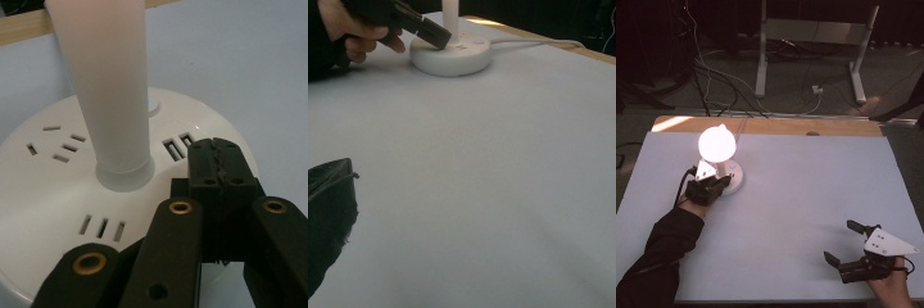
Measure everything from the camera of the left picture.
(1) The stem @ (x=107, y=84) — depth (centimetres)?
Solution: 7.8 centimetres
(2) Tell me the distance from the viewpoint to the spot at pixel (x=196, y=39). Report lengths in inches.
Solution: 9.8 inches
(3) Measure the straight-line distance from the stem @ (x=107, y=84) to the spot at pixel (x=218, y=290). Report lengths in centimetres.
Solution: 8.3 centimetres
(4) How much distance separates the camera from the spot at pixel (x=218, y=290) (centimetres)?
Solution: 10.2 centimetres
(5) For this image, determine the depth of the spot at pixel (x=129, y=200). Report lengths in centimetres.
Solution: 11.1 centimetres
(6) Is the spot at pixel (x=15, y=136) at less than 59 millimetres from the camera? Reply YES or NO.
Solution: NO
